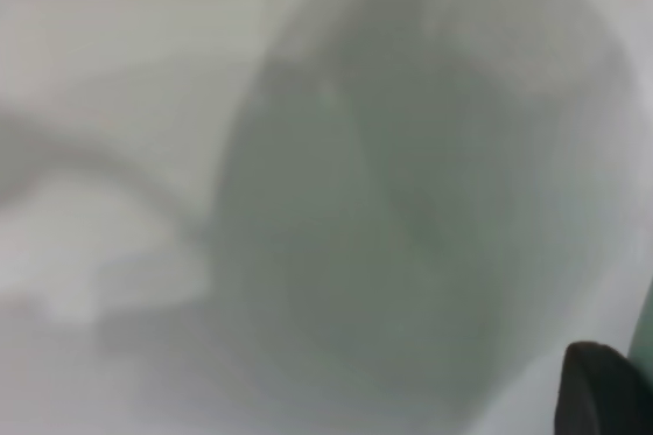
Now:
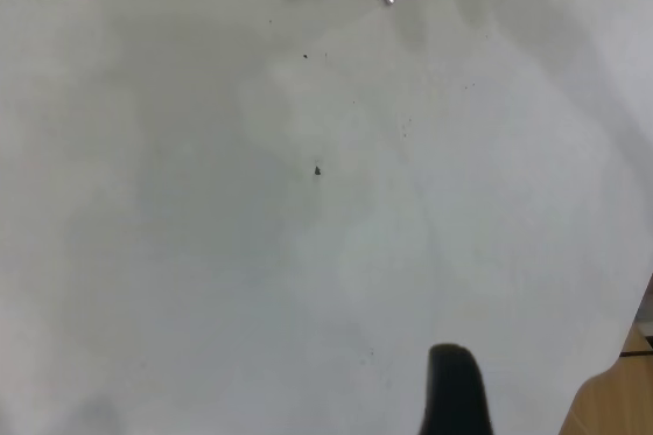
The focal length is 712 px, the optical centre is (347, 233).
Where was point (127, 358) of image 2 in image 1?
[442, 246]
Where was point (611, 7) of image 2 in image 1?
out of view
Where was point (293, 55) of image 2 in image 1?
out of view
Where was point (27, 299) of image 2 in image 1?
[362, 132]
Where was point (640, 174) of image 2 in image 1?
out of view
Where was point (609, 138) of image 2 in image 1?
out of view
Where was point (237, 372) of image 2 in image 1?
[540, 302]
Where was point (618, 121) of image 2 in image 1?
out of view
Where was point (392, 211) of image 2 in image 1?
out of view
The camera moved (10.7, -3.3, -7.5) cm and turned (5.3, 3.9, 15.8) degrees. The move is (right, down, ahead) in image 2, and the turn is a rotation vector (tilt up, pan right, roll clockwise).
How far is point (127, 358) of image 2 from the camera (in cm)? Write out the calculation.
Match in image 1: (442, 246)
Lens distortion: small
With the camera's turn undone = (442, 246) rotated by (-5.3, -3.9, -15.8) degrees = (403, 291)
Parallax in x = 403 - 127 = 276 px
Pixels from centre = 403 - 347 = 56 px
Depth = (focal length * move right - pixels from centre * move ahead) / parallax = (712 * 10.7 - 56 * (-7.5)) / 276 = (7618.4 - (-420)) / 276 = 8038.4 / 276 = 29.1 cm
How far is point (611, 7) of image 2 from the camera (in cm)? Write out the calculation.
Match in image 1: out of view, so can't triangulate
Depth by eye: about 63.6 cm
